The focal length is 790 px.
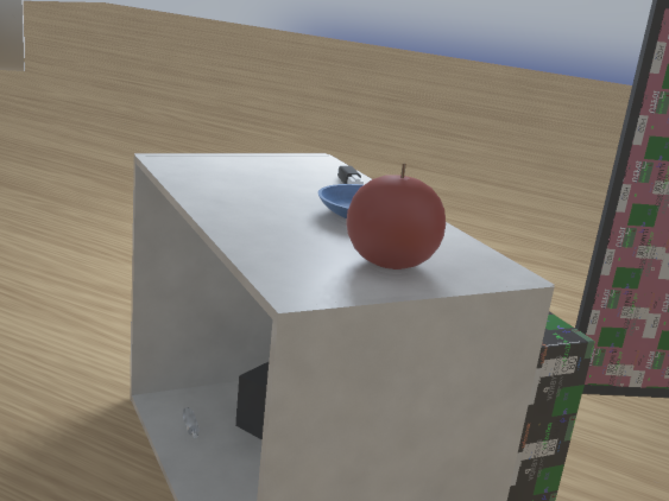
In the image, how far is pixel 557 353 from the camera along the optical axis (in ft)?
2.055

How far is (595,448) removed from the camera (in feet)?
2.918

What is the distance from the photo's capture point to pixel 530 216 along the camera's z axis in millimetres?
1780

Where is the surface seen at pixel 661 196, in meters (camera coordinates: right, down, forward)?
(0.303, -0.050, 0.731)

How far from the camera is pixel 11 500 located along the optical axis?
0.704 meters

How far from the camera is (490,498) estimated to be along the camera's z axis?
615 mm

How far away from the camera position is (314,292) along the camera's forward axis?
1.663 ft

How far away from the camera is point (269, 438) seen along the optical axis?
1.638ft

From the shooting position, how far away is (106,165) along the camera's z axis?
179.9 cm

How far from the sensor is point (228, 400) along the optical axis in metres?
0.888

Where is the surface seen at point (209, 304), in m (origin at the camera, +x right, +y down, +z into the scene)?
(-0.139, 0.060, 0.879)
